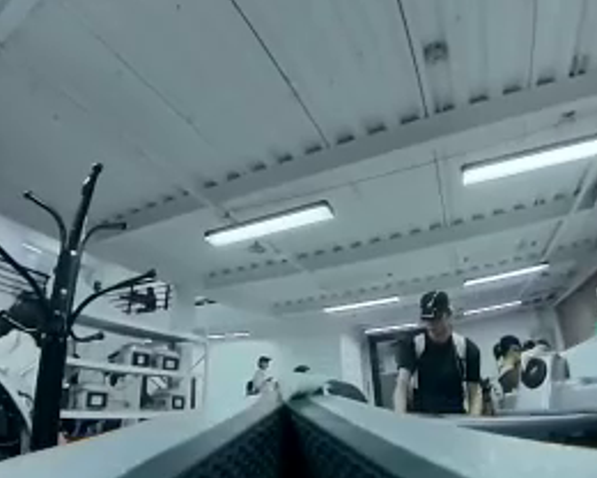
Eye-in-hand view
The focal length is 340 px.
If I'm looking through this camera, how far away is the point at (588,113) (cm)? ~217.7cm
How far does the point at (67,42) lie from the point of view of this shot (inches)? ~59.9in
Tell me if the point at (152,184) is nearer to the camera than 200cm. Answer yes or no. no
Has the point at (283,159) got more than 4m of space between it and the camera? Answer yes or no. no
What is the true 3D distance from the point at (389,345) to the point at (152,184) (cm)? ~424.1cm
